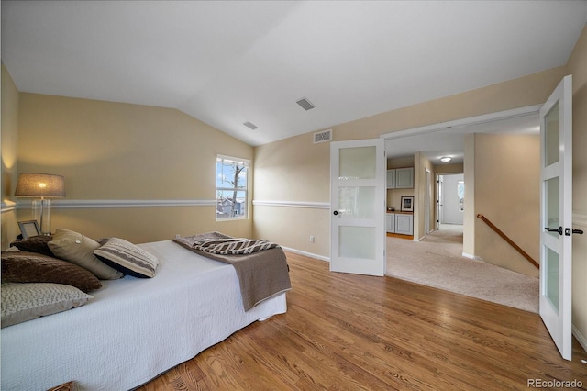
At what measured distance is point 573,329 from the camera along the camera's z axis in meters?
1.78

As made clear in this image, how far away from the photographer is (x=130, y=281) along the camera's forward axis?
1.49 m

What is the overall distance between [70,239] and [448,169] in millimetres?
8895

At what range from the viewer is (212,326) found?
163 centimetres

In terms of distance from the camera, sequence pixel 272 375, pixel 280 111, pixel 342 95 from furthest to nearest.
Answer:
1. pixel 280 111
2. pixel 342 95
3. pixel 272 375

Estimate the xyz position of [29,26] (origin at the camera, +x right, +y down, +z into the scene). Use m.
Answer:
(-2.10, -1.35, 1.73)

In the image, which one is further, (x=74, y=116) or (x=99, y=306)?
(x=74, y=116)

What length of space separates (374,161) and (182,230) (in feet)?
11.4

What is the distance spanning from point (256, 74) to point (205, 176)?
7.54ft

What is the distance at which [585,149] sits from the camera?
1.64 metres

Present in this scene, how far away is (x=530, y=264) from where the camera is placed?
360cm

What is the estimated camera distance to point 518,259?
369 centimetres

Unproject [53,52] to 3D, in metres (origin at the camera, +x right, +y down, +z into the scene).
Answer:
(-2.27, -1.35, 2.05)

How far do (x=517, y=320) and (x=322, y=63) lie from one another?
3.14 m

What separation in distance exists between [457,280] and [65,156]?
5.49 metres

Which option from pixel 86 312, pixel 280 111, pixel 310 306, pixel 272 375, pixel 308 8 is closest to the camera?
pixel 86 312

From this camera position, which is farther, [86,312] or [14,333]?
[86,312]

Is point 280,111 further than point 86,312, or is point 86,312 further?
point 280,111

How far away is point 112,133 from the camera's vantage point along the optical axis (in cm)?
320

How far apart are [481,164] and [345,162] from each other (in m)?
2.81

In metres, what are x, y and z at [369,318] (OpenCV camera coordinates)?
(0.71, 1.15, 2.04)

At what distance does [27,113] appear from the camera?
2639 millimetres

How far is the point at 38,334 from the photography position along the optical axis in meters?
1.01
